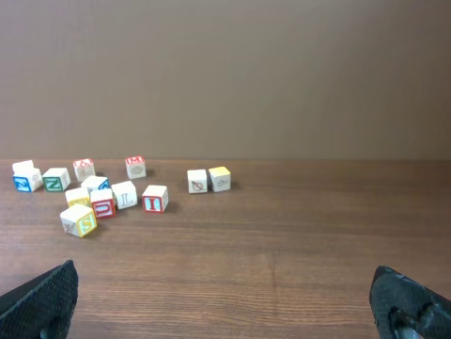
**Suppose the planner mirrors the frame horizontally. Which side, right or left, holds the lettered cube at (78,217)?**
right

**Which sits closer to the frame's right border: the lettered cube at (78,217) or the plain-faced cube at (220,174)?**
the plain-faced cube

**Is the plain-faced cube at (220,174) the wrong answer to 'which is more to the left in this image, the plain-faced cube at (220,174) or the cream cube at (124,188)?'**
yes

**Which way does the cream cube at (124,188) travel if it's shoved outward, away from the photo's middle, left or right?**
left

